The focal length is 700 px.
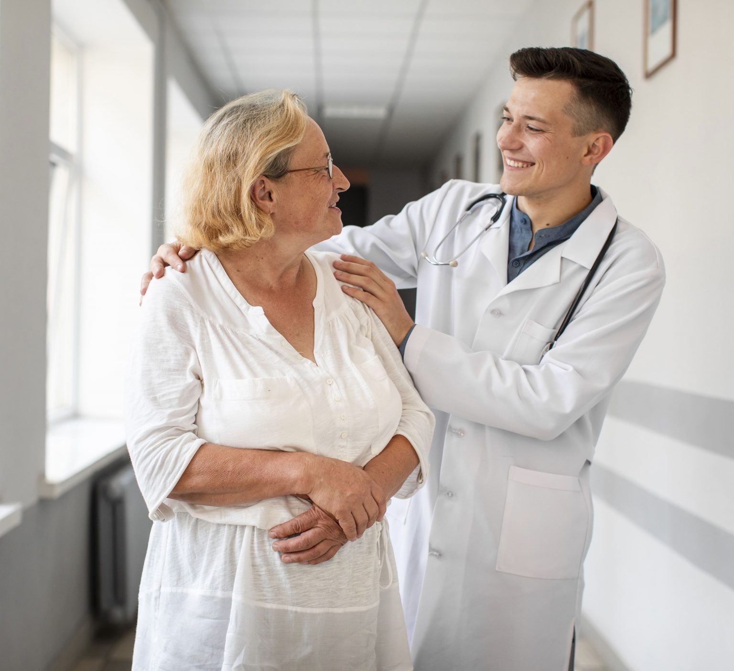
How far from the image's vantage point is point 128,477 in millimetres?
3389

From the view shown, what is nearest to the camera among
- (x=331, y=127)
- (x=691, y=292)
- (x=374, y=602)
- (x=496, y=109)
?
(x=374, y=602)

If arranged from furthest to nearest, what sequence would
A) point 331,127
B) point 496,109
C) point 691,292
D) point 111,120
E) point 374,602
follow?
point 331,127, point 496,109, point 111,120, point 691,292, point 374,602

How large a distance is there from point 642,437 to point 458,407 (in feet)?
4.54

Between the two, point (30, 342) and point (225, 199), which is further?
point (30, 342)

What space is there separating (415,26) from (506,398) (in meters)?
3.76

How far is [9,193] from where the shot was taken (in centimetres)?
224

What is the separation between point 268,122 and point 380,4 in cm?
332

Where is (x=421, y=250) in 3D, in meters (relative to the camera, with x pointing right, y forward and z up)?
(0.15, 1.92, 0.23)

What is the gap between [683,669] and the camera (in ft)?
7.29

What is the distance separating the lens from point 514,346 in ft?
5.41

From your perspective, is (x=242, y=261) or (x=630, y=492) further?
(x=630, y=492)

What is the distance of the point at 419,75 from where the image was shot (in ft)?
18.5

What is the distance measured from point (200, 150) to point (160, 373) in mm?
470

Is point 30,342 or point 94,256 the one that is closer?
point 30,342

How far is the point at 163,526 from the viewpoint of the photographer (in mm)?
1317

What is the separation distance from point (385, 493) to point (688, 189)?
159 centimetres

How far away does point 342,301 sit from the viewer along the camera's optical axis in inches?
59.3

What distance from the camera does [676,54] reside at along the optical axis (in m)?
2.36

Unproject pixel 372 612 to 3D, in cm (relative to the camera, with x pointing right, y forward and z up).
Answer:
(1, 133, -53)

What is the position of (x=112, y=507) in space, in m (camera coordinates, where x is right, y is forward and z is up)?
(-1.19, 3.25, -0.80)

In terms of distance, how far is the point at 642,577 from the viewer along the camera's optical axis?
101 inches

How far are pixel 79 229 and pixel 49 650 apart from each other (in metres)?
2.38
